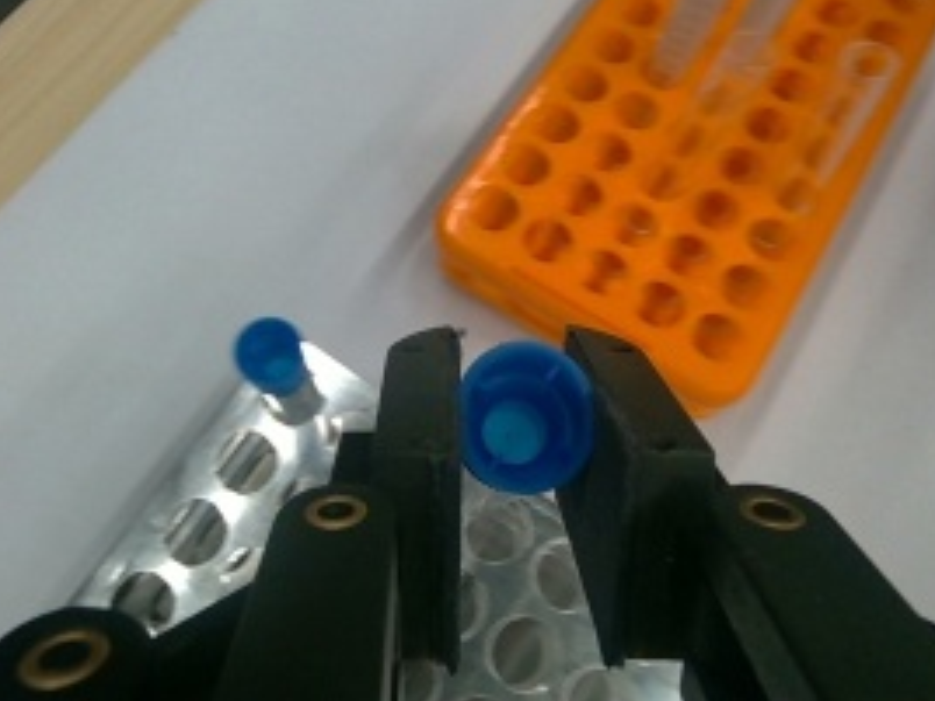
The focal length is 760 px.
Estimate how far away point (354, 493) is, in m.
0.075
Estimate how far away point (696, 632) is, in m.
0.076
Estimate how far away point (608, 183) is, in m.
0.279
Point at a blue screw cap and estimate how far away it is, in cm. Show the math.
Position in the image: (525, 385)
Opposite edges: (526, 343), (526, 493)
Span in pixels = 493 - 343 = 150 px
Actual span ≈ 1.8 cm
Depth = focal length × actual span / span in pixels = 760 × 1.8 / 150 = 9.1 cm
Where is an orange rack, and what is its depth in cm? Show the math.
Position in the image: (643, 210)
Opposite edges: (567, 41), (853, 194)
Span in pixels = √((853 - 567)² + (194 - 41)²) = 324 px
Actual span ≈ 12.3 cm
Depth = focal length × actual span / span in pixels = 760 × 12.3 / 324 = 28.9 cm
